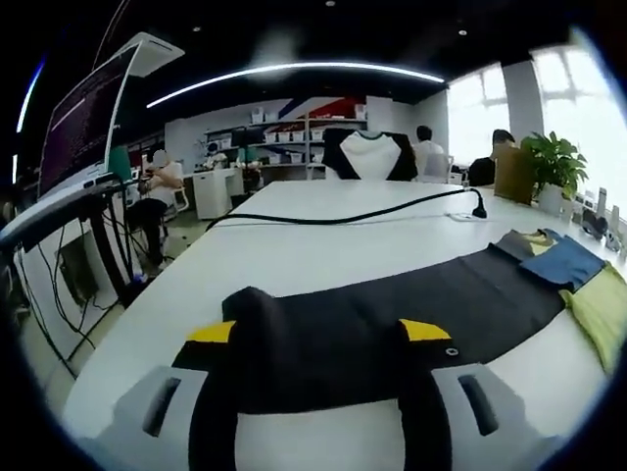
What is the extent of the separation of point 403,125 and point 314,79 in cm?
250.3

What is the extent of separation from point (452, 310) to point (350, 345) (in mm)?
83

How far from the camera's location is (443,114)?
328.5cm

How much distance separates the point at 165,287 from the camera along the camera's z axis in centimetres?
15.1

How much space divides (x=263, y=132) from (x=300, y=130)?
4.980 ft

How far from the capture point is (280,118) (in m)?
4.607

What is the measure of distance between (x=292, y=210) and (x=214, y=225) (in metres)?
0.152

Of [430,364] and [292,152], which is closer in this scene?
[430,364]

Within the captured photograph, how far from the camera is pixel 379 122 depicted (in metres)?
4.449

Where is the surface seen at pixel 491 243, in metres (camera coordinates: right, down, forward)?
(0.233, 0.015, 0.209)

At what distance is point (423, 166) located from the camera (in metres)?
2.271

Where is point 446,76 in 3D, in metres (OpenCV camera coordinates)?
(2.442, -3.032, 2.548)

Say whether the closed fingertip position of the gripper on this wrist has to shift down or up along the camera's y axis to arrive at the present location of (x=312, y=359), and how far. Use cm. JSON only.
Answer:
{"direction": "down", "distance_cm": 1.8}

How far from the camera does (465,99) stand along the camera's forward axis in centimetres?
246.4

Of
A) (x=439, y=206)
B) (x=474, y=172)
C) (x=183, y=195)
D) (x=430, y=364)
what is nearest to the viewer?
(x=430, y=364)

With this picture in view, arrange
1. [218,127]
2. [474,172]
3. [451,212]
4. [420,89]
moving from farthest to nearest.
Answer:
[218,127] > [420,89] > [474,172] > [451,212]

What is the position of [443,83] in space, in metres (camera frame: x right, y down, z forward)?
(2.531, -3.057, 2.838)

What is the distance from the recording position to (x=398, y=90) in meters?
3.961

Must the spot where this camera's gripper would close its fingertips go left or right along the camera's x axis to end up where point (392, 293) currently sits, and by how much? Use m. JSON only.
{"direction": "right", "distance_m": 0.059}

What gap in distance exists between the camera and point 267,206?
433 millimetres

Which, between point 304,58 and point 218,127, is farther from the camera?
point 218,127

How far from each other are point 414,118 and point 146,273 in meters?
6.181

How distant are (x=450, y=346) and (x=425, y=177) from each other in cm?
273.8

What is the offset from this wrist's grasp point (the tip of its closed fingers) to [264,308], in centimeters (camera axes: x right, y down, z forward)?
(-3.5, 0.0, 0.3)

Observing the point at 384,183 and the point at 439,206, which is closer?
the point at 439,206

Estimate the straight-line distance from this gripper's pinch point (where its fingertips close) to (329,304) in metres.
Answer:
0.019

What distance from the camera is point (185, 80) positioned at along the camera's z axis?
2.472 m
